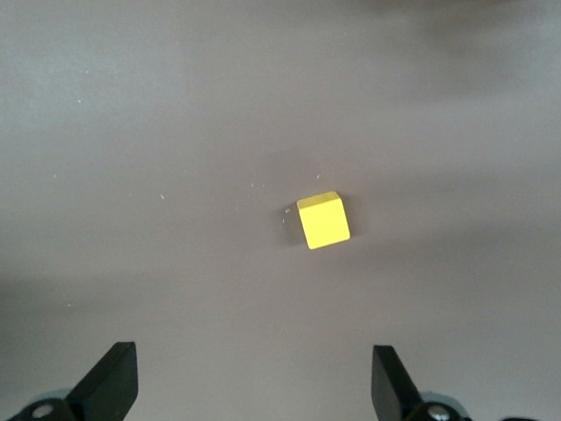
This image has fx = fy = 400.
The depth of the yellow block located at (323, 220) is 44.9 cm.
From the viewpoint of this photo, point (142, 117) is 46.6 cm away.
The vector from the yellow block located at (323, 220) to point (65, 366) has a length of 40.6 cm.
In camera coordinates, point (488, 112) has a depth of 47.1 cm.
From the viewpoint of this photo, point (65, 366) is 54.5 cm away.
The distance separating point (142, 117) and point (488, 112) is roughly 40.8 cm.
